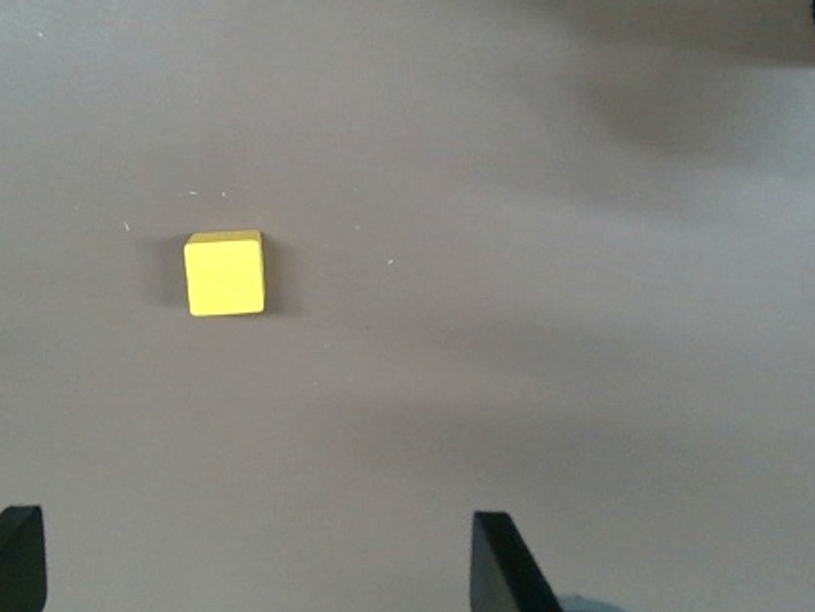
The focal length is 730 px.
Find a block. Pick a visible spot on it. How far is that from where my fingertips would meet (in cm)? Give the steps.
Where the fingertips would meet: pixel (265, 530), depth ≈ 16.4 cm
Block: pixel (226, 275), depth ≈ 48.2 cm
Forward = object depth - fingertip depth = 48.2 - 16.4 = 31.8 cm
Right of the fingertips ≈ -4.6 cm
Down from the fingertips ≈ -5.2 cm
Straight-line distance = √(forward² + right² + down²) = √(31.8² + (-4.6)² + (-5.2)²) = 32.5 cm
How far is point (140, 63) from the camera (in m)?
0.502
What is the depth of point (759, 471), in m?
0.575
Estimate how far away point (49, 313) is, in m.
0.536
